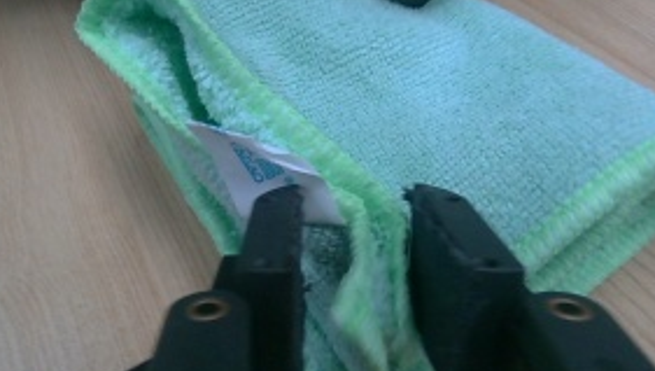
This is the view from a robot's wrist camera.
### Quick check: how far is the spot at (10,358) from the small white label at (257,169)?
Around 8.2 cm

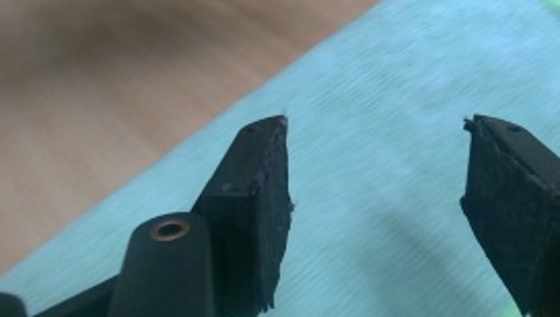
### Quick check: how far is the spot at (40,13) from the spot at (416,138)?
Around 21.3 cm

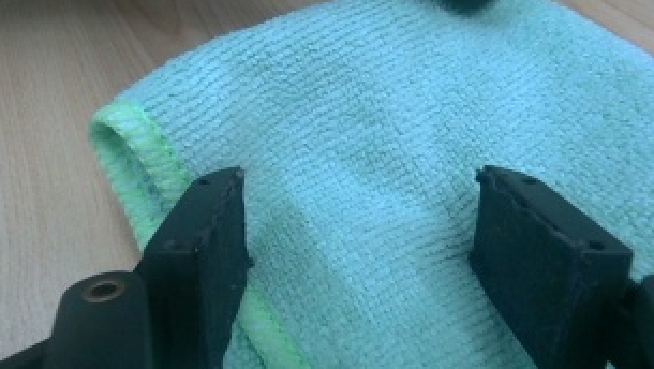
### Quick check: how far is the cloth at (382,80) from the spot at (221,344)?
Around 6.9 cm

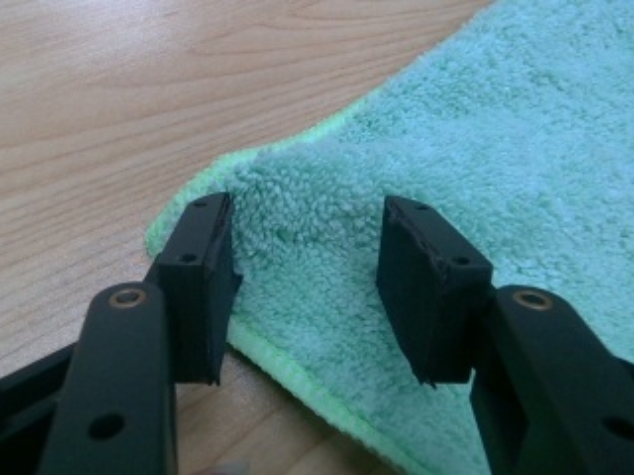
### Quick check: how far is the towel at (492,198) from the spot at (417,386)?
Around 5.4 cm

